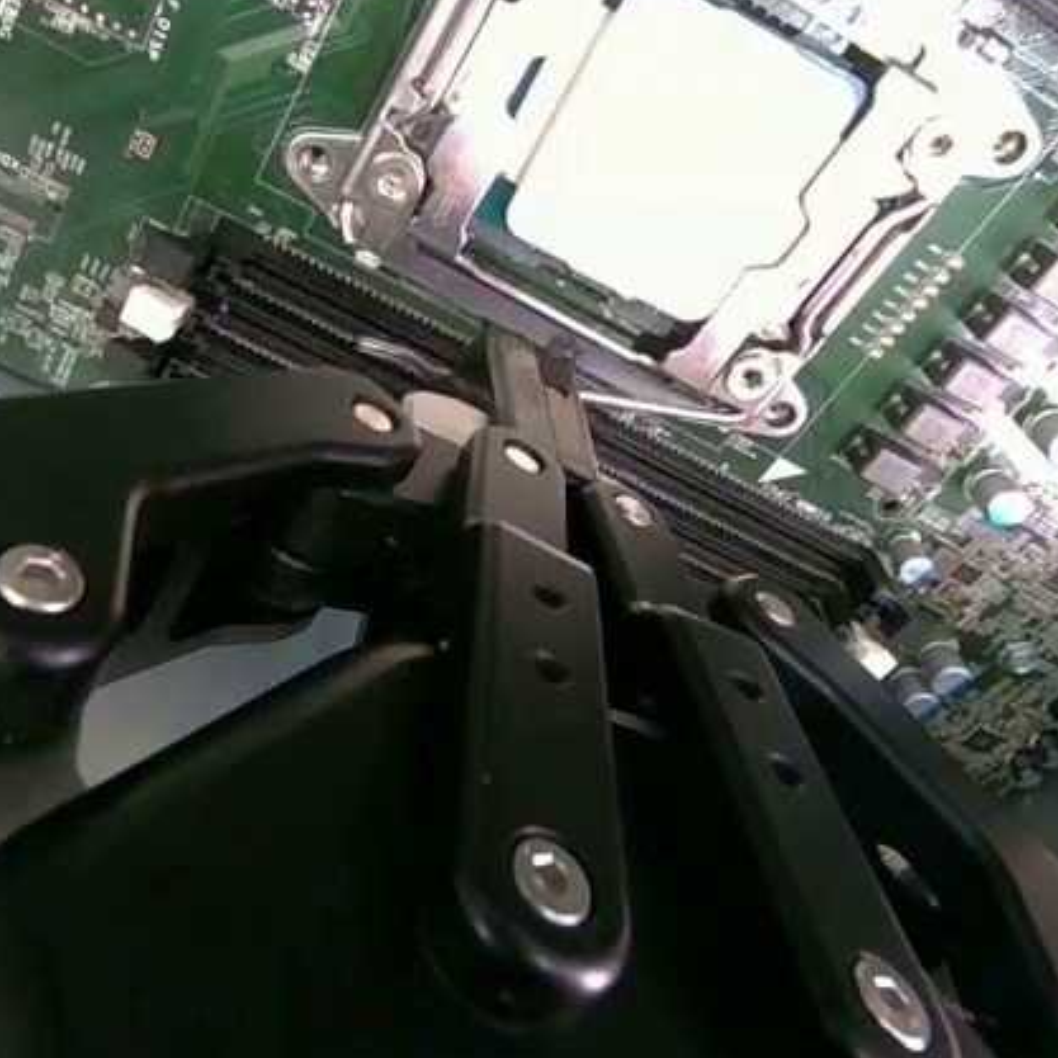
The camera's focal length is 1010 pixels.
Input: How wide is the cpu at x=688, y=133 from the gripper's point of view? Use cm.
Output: 4.3
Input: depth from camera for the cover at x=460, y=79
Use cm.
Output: 14.8
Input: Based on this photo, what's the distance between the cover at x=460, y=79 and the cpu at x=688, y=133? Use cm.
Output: 3.5
